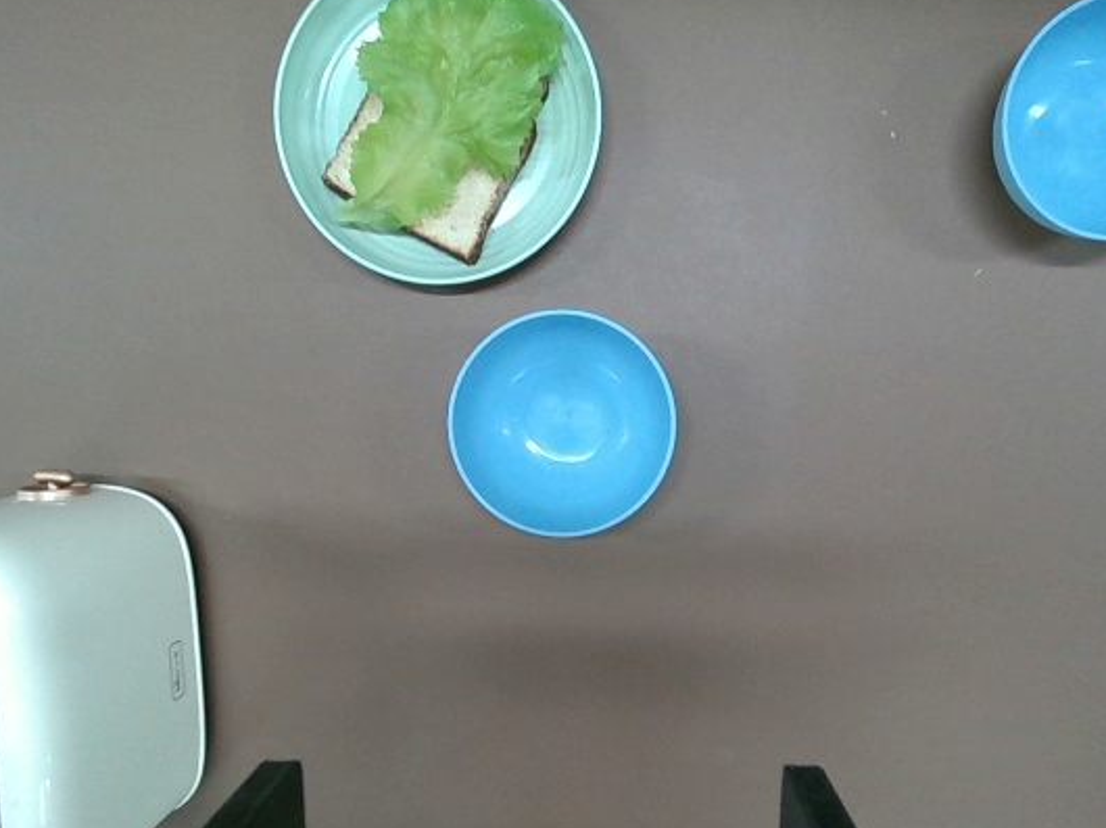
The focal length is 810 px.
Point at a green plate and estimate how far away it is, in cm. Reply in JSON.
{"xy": [320, 88], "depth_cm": 50.0}
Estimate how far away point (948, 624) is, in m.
0.536
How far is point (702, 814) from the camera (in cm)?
55.9
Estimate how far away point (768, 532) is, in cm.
53.3
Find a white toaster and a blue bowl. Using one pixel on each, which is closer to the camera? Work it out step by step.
White toaster: pixel (63, 739), depth ≈ 41.5 cm
Blue bowl: pixel (560, 418), depth ≈ 51.9 cm
Compare the depths: 41.5 < 51.9
Answer: white toaster
